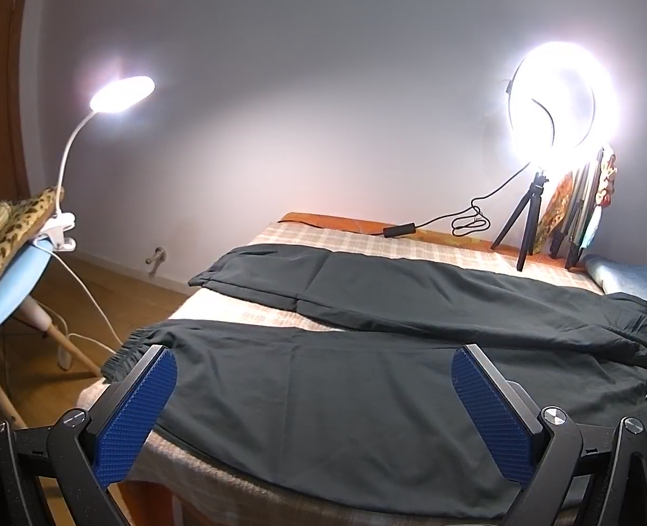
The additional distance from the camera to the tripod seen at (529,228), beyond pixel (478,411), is 19.4 in.
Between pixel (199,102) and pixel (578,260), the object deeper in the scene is pixel (199,102).
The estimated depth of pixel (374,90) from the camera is 24.8 in.
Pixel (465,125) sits 24.1 in from the camera.
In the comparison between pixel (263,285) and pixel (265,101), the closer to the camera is pixel (263,285).
